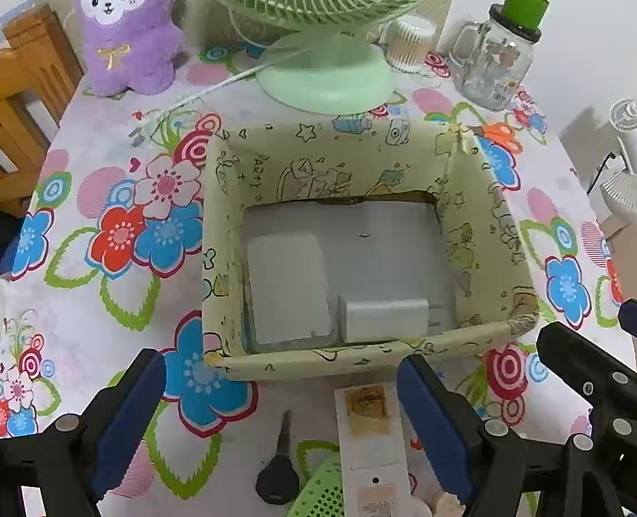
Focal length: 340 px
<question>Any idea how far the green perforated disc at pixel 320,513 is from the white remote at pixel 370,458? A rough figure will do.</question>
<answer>around 6 cm</answer>
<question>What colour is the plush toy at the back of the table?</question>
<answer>The plush toy is purple with a white face.</answer>
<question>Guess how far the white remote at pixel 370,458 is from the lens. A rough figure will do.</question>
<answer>around 20 cm</answer>
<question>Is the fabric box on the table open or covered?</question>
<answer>The fabric box is open at the top.</answer>
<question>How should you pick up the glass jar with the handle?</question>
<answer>Grip it gently and keep it upright.</answer>
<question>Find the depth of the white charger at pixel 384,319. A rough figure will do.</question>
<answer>around 21 cm</answer>
